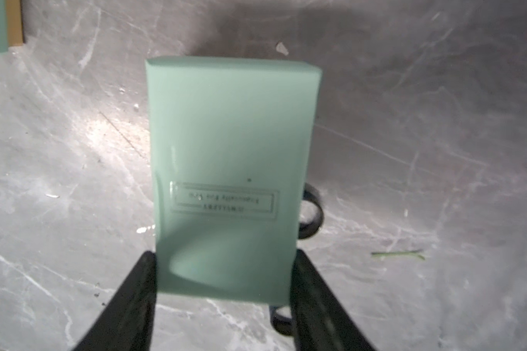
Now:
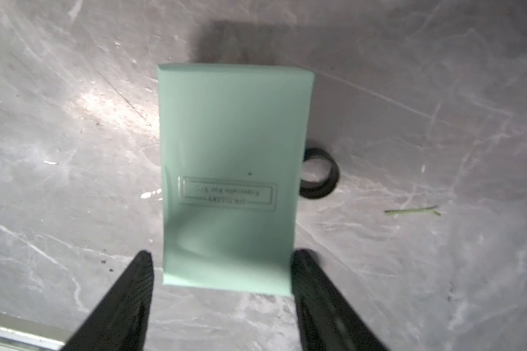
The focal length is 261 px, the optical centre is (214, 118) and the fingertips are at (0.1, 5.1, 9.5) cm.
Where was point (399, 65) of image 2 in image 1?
[378, 117]
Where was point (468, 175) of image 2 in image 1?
[449, 220]
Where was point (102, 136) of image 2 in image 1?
[102, 173]
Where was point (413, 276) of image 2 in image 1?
[402, 320]
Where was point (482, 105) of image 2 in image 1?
[457, 155]
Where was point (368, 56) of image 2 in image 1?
[349, 107]
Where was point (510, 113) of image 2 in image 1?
[483, 164]
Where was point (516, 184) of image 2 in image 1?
[496, 230]
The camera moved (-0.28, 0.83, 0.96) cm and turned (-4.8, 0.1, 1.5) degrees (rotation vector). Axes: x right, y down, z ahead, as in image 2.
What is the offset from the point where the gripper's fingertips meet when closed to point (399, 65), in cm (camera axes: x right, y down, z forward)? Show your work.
Same point in image 1: (378, 117)
Lens distortion: small, but non-square pixels can throw off triangulation
Depth ~ 10.8 cm
Right of the camera ~ 7.6 cm
Down from the camera ~ -2.0 cm
Offset = (right, down, depth) - fingertips = (7.6, -2.0, 10.8) - (0.1, 5.1, 9.5) = (7.5, -7.1, 1.3) cm
Between the fingers? no
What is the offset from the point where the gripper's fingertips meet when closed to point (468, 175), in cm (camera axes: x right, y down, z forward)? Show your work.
Same point in image 1: (449, 220)
Lens distortion: small
Corrected for the turn = (449, 220) rotated by (4.8, -0.1, -1.5) degrees = (444, 189)
Shift in x = 444 - 468 = -24 px
Pixels from centre = 444 - 214 = 230 px
Depth = (focal length * move right - pixels from centre * move ahead) / shift = (261 * (-0.28) - 230 * 0.96) / (-24) = (-73.08 - 220.8) / (-24) = -293.88 / (-24) = 12.2 cm
Right of the camera ~ 11.9 cm
Down from the camera ~ 2.5 cm
Offset = (right, down, depth) - fingertips = (11.9, 2.5, 12.2) - (0.1, 5.1, 9.5) = (11.8, -2.6, 2.7) cm
Between the fingers? no
